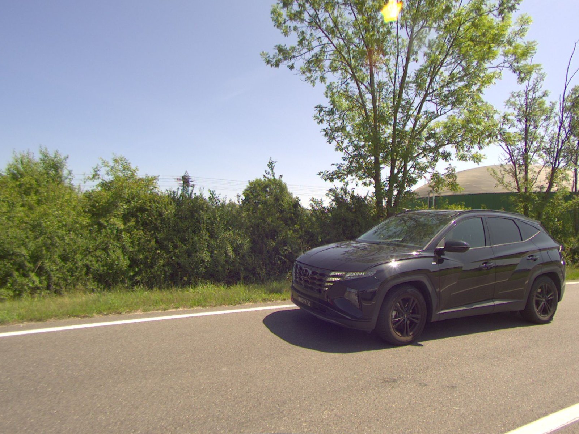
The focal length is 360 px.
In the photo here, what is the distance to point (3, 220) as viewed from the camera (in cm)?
690

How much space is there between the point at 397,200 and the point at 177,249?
660 cm

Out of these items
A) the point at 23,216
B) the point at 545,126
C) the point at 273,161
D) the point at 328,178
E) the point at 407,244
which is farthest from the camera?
the point at 545,126

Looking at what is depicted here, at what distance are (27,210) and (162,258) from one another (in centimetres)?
276

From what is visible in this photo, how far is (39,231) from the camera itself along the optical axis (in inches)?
268

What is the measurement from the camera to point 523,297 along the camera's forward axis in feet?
17.4

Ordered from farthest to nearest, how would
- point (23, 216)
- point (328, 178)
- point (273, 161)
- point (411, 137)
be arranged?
point (328, 178) → point (411, 137) → point (273, 161) → point (23, 216)

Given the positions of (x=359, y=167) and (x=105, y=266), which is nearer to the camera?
(x=105, y=266)

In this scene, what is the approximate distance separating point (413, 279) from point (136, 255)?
570 centimetres

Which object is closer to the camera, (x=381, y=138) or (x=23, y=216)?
(x=23, y=216)

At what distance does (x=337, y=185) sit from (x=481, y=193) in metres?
26.9

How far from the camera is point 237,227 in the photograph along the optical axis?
28.6 ft

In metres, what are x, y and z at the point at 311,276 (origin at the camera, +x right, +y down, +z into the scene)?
(0.28, 0.73, 4.59)

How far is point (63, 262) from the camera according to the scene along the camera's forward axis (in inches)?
267

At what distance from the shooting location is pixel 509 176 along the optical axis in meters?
14.3

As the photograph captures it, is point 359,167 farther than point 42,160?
No

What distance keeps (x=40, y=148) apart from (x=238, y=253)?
8.46 metres

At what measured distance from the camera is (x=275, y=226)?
9192 millimetres

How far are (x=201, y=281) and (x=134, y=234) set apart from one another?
177 centimetres

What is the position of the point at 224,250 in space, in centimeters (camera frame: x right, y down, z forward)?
(-151, 74, 819)

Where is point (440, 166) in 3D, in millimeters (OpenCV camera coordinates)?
(4971, -1579, 11828)

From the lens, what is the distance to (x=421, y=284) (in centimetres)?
437

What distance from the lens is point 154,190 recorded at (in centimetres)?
795
